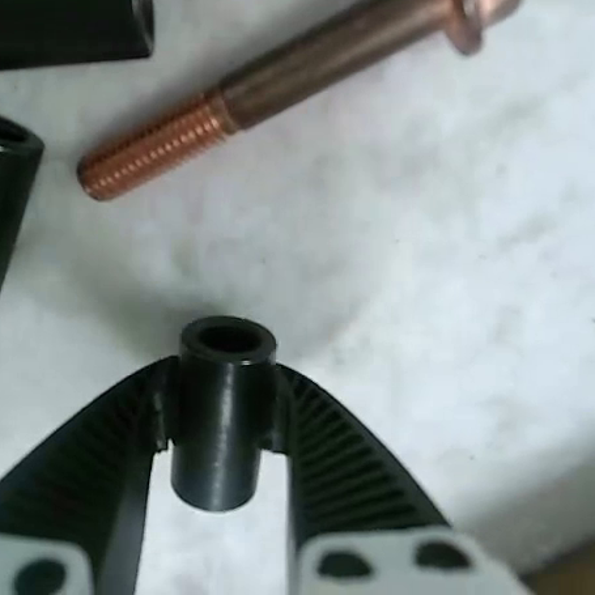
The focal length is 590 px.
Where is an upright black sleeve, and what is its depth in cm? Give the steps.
Position in the image: (224, 425)
Edge pixels: (222, 512), (225, 317)
Span in the image = √((225 − 222)² + (512 − 317)²) = 195 px
Actual span ≈ 4.0 cm
Distance = focal length × actual span ÷ span in the image = 590 × 4.0 ÷ 195 = 12.1 cm
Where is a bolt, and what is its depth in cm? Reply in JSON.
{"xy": [315, 77], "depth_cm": 10.3}
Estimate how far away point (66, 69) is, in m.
0.108
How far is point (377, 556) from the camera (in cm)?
7.5
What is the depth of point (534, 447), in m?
0.142
